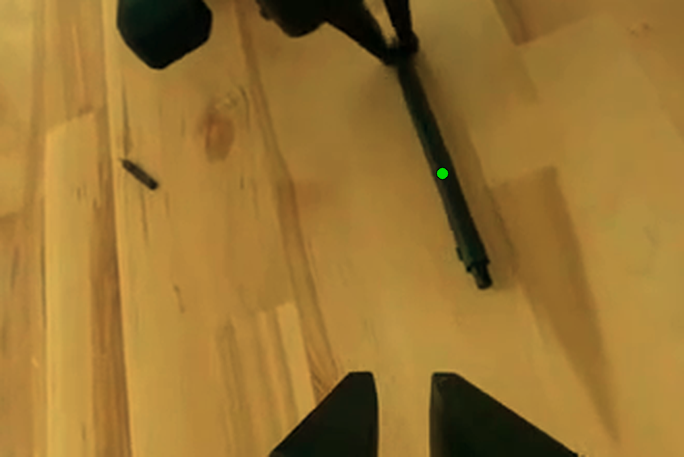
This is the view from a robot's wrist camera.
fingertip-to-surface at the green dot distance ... 202mm
